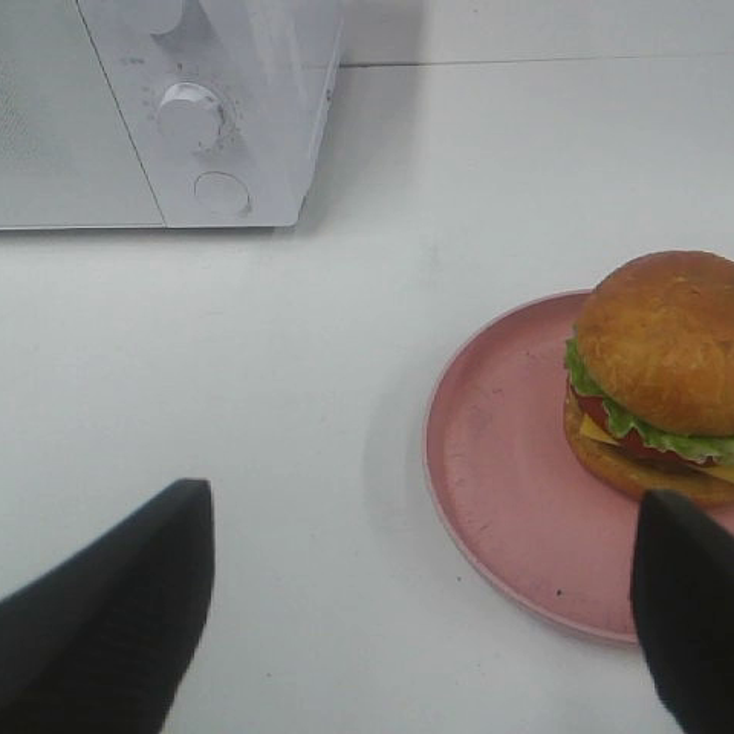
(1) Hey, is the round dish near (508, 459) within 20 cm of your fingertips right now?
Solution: no
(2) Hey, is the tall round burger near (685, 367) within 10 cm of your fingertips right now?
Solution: no
